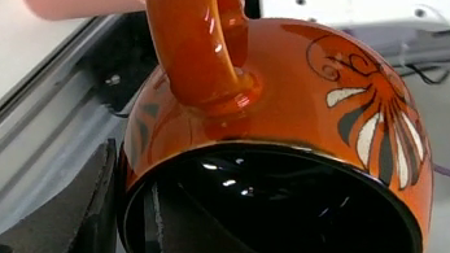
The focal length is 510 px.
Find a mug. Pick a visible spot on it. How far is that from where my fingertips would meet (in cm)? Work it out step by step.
Where the fingertips would meet: at (133, 155), depth: about 14.9 cm
Mug: at (278, 123), depth: about 10.1 cm
Forward = object depth - fingertip depth = 10.1 - 14.9 = -4.8 cm
Right of the fingertips: about 3.1 cm
Down from the fingertips: about -1.2 cm
Distance = sqrt(forward^2 + right^2 + down^2) = sqrt((-4.8)^2 + 3.1^2 + (-1.2)^2) = 5.8 cm
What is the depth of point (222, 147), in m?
0.103
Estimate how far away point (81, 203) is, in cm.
9.8
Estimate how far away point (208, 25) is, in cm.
9.2
